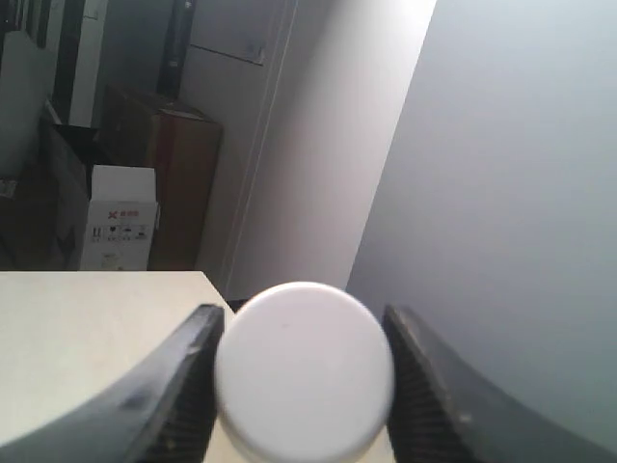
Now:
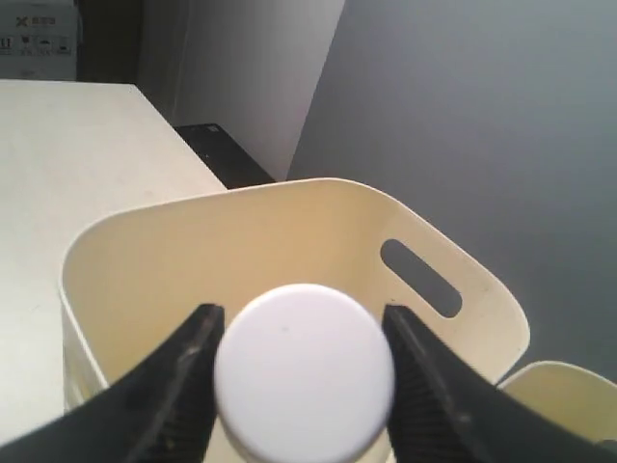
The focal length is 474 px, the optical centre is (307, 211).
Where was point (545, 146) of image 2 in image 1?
[549, 327]
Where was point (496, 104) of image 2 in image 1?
[502, 289]
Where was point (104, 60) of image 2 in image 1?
[172, 241]
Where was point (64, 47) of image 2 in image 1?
[142, 233]
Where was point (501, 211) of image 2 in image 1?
[521, 387]
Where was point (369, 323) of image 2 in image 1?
moved
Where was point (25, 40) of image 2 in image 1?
[112, 229]
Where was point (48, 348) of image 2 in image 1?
out of view
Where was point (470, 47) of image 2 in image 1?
[475, 242]
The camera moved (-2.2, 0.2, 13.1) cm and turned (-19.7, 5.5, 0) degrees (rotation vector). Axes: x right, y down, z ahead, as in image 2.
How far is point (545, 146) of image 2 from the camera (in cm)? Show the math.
In image 1: (549, 327)
Lens distortion: small
Corrected for the turn = (549, 327) rotated by (19.7, -5.5, 0) degrees = (489, 160)
Disparity in x = 489 - 545 = -56 px
Pixels from centre = 489 - 307 = 182 px
Depth = (focal length × move right - pixels from centre × move ahead) / disparity = (474 × (-2.2) - 182 × 13.1) / (-56) = (-1042.8 - 2384.2) / (-56) = -3427 / (-56) = 61.2 cm
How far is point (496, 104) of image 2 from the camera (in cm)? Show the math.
In image 1: (502, 289)
Lens distortion: small
Corrected for the turn = (502, 289) rotated by (19.7, -5.5, 0) degrees = (451, 124)
Disparity in x = 451 - 496 = -45 px
Pixels from centre = 451 - 307 = 144 px
Depth = (focal length × move right - pixels from centre × move ahead) / disparity = (474 × (-2.2) - 144 × 13.1) / (-45) = (-1042.8 - 1886.4) / (-45) = -2929.2 / (-45) = 65.1 cm
